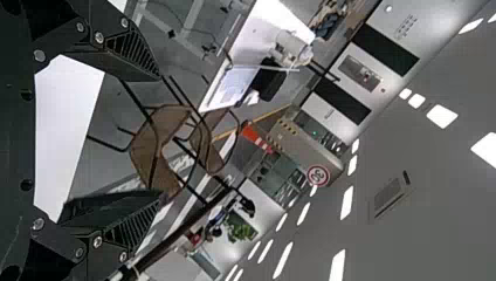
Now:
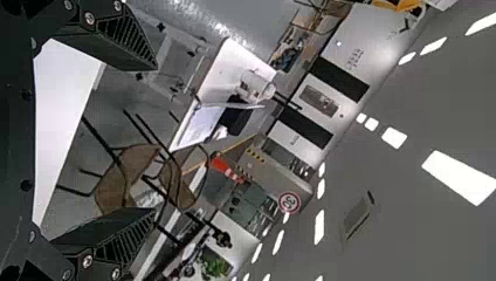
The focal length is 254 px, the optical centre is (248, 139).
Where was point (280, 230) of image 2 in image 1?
[306, 202]
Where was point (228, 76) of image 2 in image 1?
[263, 36]
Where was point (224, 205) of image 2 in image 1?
[252, 174]
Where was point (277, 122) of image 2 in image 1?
[312, 94]
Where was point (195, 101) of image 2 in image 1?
[227, 60]
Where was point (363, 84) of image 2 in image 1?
[411, 57]
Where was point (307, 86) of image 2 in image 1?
[347, 56]
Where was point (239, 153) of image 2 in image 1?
[270, 124]
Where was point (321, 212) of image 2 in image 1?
[350, 188]
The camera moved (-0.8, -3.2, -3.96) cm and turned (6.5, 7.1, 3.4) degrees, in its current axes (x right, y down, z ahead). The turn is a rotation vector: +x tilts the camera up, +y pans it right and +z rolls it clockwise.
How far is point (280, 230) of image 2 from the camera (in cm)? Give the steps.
Same point in image 1: (306, 202)
Lens distortion: small
With the camera's turn undone = (306, 202) rotated by (-6.5, -7.1, -3.4) degrees = (280, 229)
Disparity in y = 229 - 230 = -1 px, too small to triangulate
Depth by eye ~ 896.6 cm
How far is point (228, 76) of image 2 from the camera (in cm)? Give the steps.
Same point in image 1: (263, 36)
Lens distortion: small
With the camera's turn undone = (263, 36) rotated by (-6.5, -7.1, -3.4) degrees = (226, 68)
Disparity in y = 68 - 76 = -8 px, too small to triangulate
Depth by eye ~ 130.8 cm
